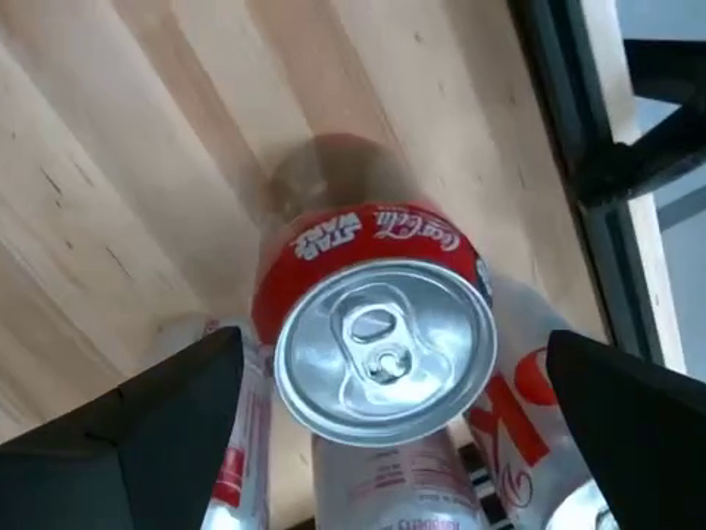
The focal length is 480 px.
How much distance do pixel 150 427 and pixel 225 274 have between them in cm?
16.7

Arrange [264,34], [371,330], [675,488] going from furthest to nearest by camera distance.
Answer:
[264,34] > [371,330] > [675,488]

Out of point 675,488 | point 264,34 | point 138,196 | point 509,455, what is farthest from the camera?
point 138,196

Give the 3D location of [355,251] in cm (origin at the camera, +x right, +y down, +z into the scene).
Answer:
(0.1, -0.4, 12.0)

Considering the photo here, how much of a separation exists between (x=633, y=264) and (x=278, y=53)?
0.649ft

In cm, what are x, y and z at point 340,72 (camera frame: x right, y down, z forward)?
(-0.5, -8.0, 19.7)

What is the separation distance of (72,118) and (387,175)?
0.133 meters

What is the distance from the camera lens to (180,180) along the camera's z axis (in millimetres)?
208

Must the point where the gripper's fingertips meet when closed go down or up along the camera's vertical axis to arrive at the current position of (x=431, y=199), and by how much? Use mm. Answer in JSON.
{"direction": "up", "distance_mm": 49}

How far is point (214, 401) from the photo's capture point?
0.088m

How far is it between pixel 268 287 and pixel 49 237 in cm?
13.9

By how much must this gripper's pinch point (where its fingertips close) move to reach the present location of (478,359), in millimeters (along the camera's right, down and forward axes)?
(22, 8, 22)

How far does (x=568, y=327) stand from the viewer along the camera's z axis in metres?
0.199

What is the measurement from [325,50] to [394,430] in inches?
5.82

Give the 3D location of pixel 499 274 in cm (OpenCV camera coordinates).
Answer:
(7.6, 0.5, 24.7)

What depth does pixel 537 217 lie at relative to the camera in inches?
9.34

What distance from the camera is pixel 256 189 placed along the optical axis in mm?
214

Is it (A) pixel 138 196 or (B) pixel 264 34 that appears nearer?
(B) pixel 264 34

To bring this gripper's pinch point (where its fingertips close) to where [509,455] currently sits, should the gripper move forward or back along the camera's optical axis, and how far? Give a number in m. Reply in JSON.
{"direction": "forward", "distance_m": 0.057}

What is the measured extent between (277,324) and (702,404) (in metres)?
0.089

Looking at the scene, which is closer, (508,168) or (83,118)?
(83,118)

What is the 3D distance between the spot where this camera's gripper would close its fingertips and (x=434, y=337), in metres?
0.022

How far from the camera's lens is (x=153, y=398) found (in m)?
0.071

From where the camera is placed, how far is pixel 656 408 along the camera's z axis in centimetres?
7.3

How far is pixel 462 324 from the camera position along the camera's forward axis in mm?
127

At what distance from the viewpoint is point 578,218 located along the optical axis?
239 millimetres
